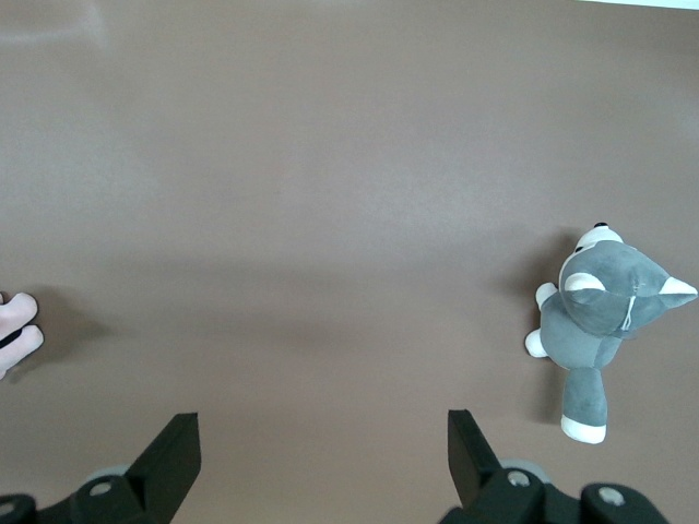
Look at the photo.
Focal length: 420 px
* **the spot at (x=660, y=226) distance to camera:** 24.1 in
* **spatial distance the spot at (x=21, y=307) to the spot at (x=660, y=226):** 37.5 in
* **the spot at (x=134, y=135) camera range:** 24.8 in
